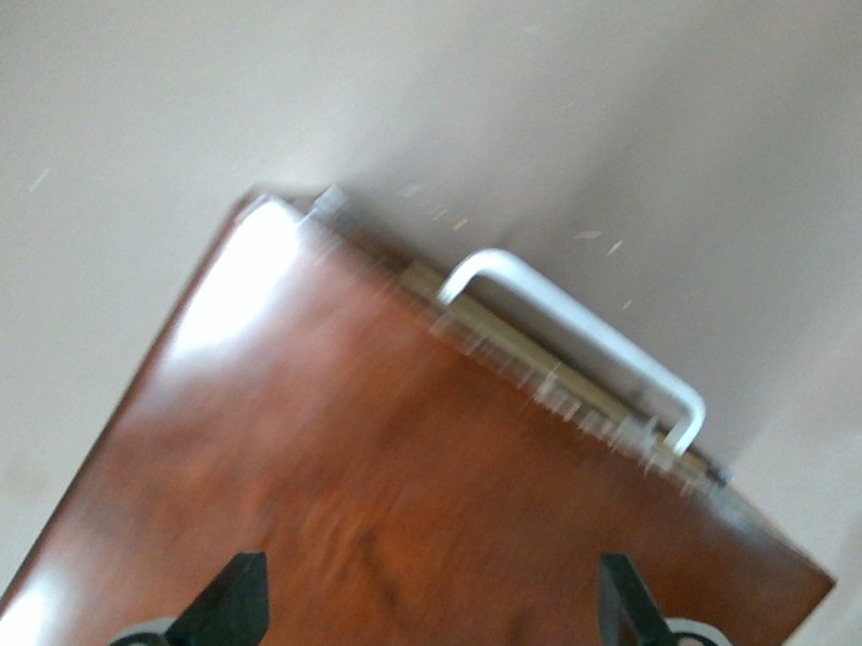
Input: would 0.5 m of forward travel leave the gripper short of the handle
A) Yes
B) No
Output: B
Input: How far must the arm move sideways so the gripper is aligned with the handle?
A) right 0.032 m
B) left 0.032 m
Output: A
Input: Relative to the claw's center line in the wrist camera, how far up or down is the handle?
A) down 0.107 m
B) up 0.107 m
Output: B
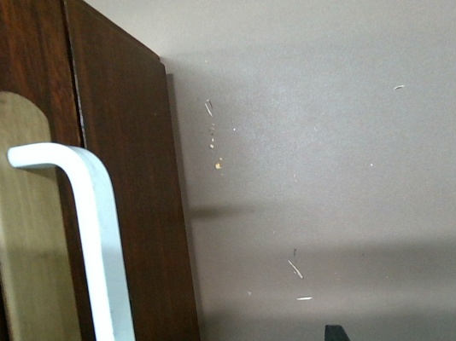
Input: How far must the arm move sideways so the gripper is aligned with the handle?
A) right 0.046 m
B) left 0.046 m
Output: B
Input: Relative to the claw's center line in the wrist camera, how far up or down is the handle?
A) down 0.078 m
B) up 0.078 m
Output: B
